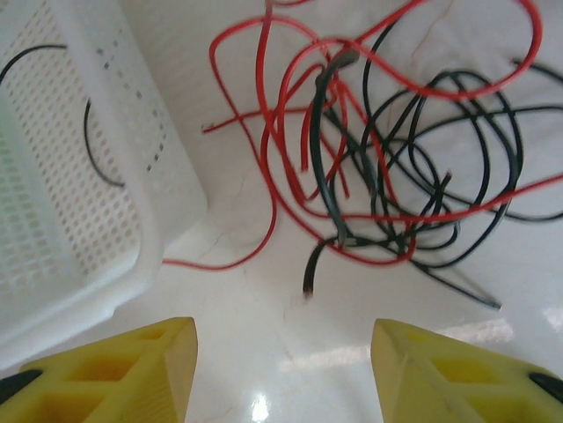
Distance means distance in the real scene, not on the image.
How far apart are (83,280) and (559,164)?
405mm

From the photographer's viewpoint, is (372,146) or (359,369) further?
(359,369)

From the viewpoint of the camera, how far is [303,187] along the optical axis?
24.9cm

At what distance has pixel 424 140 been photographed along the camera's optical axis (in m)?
0.212

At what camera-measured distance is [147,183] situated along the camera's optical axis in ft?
0.576

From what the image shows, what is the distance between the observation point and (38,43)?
13.36 inches

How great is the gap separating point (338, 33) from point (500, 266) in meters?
0.177

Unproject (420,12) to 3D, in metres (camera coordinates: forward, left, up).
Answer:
(0.205, -0.084, 0.119)

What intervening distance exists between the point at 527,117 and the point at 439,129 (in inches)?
1.75

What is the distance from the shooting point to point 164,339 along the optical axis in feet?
0.253

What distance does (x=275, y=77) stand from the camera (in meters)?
0.247

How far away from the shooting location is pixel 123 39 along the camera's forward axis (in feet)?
0.870

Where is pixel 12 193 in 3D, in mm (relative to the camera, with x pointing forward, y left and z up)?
(346, 270, 18)

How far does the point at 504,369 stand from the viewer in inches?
2.58

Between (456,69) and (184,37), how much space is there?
20.3 centimetres

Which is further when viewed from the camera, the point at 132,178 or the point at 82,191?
the point at 82,191

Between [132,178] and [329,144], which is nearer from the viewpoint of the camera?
[132,178]

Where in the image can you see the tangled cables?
(369, 177)
